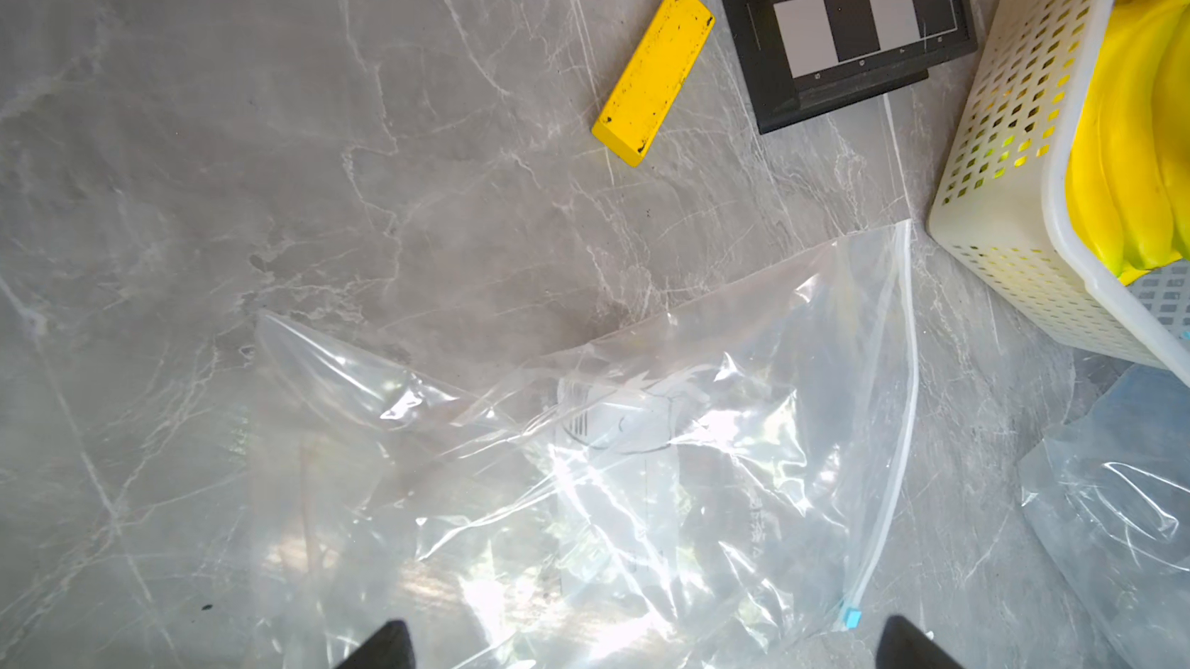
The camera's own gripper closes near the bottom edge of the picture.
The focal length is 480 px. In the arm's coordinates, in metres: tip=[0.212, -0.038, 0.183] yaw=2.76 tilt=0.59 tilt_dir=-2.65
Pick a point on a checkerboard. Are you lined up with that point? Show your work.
Checkerboard: pixel (856, 8)
Going straight down, the gripper lands at: (522, 469)
Error right in the picture ≈ 0.185 m
Error up in the picture ≈ 0.243 m
Picture right, in the arm's axes = (cos(yaw), sin(yaw)) = (cos(2.76), sin(2.76)) = (-0.928, 0.372)
Picture up, in the arm's axes = (-sin(yaw), cos(yaw)) = (-0.372, -0.928)
Move = error right × picture right + error up × picture up = 0.185 × (-0.928, 0.372) + 0.243 × (-0.372, -0.928) = (-0.262, -0.157) m
New position = tip + move = (0.212, -0.038) + (-0.262, -0.157) = (-0.050, -0.195) m
Length of the move = √((-0.262)² + (-0.157)²) = 0.305 m
Lined up (within 0.02 m)? 0.305 ≥ 0.02, so no
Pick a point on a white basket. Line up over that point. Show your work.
White basket: pixel (993, 198)
Going straight down, the gripper lands at: (522, 469)
Error right in the picture ≈ 0.266 m
Error up in the picture ≈ 0.143 m
Picture right, in the arm's axes = (cos(yaw), sin(yaw)) = (cos(2.76), sin(2.76)) = (-0.928, 0.372)
Picture up, in the arm's axes = (-sin(yaw), cos(yaw)) = (-0.372, -0.928)
Move = error right × picture right + error up × picture up = 0.266 × (-0.928, 0.372) + 0.143 × (-0.372, -0.928) = (-0.300, -0.034) m
New position = tip + move = (0.212, -0.038) + (-0.300, -0.034) = (-0.088, -0.072) m
Length of the move = √((-0.300)² + (-0.034)²) = 0.302 m
Lined up to begin with (within 0.02 m)? 0.302 ≥ 0.02, so no
